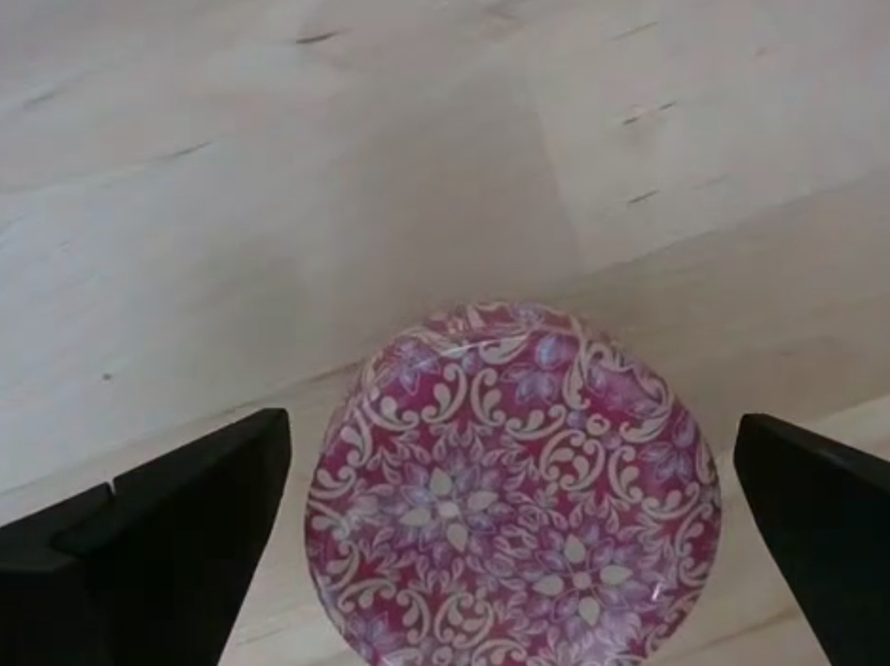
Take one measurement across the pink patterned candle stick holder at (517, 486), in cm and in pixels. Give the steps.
Actual size ≈ 5.7 cm
Edge pixels: (310, 484), (718, 484)
Size in pixels = 718 − 310 = 408 px
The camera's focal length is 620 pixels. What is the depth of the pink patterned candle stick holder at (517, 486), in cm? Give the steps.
Depth = focal length × actual size ÷ size in pixels = 620 × 5.7 ÷ 408 = 8.7 cm
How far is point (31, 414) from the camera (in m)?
0.12
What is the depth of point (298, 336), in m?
0.12
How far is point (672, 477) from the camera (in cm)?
8.4
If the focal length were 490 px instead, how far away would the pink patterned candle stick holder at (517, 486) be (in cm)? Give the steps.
Depth = focal length × actual size ÷ size in pixels = 490 × 5.7 ÷ 408 = 6.8 cm
